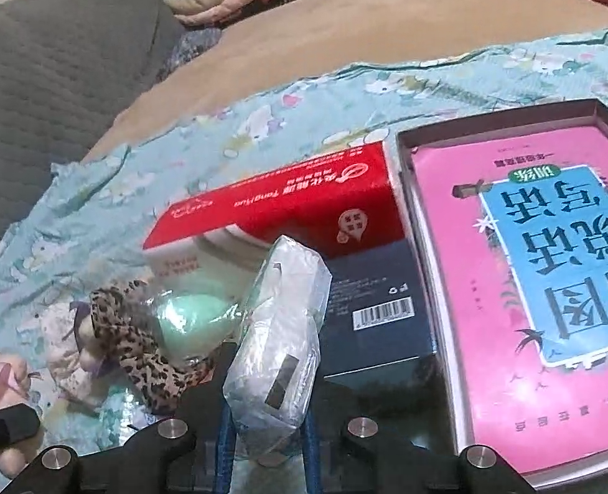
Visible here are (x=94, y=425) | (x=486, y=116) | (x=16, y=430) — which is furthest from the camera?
(x=486, y=116)

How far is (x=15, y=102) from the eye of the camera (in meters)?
0.708

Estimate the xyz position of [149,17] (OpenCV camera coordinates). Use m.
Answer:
(-0.657, -1.020, 1.370)

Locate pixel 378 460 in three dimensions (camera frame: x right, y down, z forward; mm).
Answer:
(15, 42, 66)

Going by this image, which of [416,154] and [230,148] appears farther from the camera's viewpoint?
[230,148]

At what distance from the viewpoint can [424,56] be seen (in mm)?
553

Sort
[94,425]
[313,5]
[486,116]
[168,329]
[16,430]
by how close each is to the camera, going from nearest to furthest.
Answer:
[16,430] → [168,329] → [94,425] → [486,116] → [313,5]

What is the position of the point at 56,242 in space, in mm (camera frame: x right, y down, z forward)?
(-390, -9, 518)

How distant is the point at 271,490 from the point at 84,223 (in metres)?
0.520

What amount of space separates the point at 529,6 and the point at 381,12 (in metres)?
0.395

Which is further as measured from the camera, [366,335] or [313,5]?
[313,5]

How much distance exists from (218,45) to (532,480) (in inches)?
60.27

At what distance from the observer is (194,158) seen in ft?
1.857

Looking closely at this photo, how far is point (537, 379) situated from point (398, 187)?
0.135 meters

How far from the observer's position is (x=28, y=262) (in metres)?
0.490

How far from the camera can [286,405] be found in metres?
0.087

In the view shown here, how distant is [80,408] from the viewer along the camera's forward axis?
0.873 ft

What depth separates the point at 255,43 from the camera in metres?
1.058

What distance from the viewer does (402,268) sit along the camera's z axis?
193 millimetres

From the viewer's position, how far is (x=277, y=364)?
9.5cm

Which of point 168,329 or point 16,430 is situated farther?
point 168,329

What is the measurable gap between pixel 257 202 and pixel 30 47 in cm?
106.3

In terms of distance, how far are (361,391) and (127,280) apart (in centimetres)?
31.7
